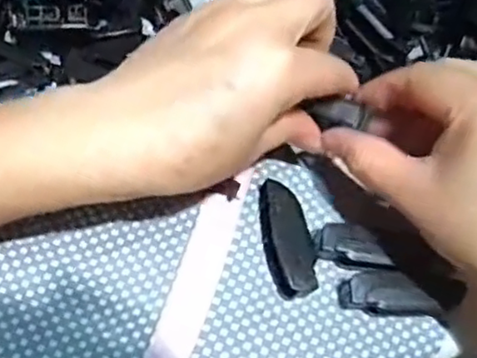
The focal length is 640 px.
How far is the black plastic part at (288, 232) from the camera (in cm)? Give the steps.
Edges: (271, 179), (301, 297)
Real span: about 5.7 cm
Apparent span = sqrt((301 - 271)^2 + (297 - 179)^2) = 122 px
Distance from the camera = focal length * real span / apparent span = 640 * 5.7 / 122 = 29.9 cm
